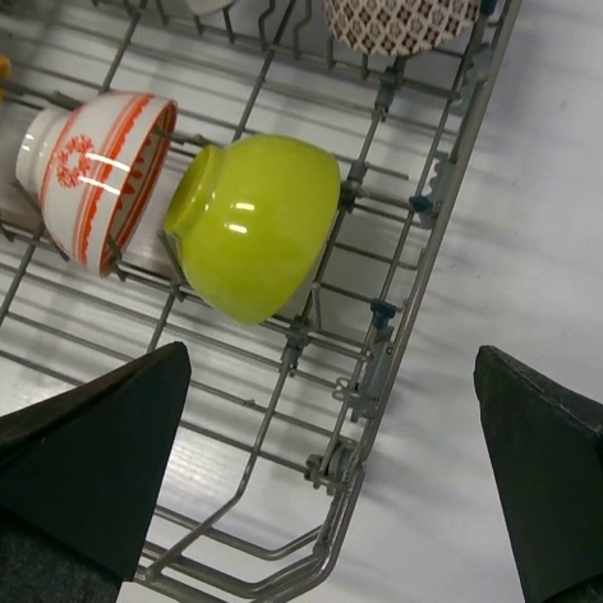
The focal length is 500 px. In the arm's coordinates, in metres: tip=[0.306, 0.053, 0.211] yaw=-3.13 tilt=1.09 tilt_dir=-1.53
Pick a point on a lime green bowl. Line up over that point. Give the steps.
Lime green bowl: at (253, 226)
Where the gripper would land: (358, 380)
Gap right in the picture ~ -0.045 m
Gap up in the picture ~ 0.070 m
Picture right, in the arm's axes = (cos(yaw), sin(yaw)) = (cos(-3.13), sin(-3.13)) = (-1.000, -0.012)
Picture up, in the arm's axes = (-sin(yaw), cos(yaw)) = (0.012, -1.000)
Move = gap right * picture right + gap up * picture up = -0.045 * (-1.000, -0.012) + 0.070 * (0.012, -1.000) = (0.046, -0.069) m
New position = tip + move = (0.306, 0.053) + (0.046, -0.069) = (0.352, -0.016) m
Length of the move = sqrt(0.046**2 + (-0.069)**2) = 0.083 m
Lined up already (within 0.02 m)? 0.083 >= 0.02, so no
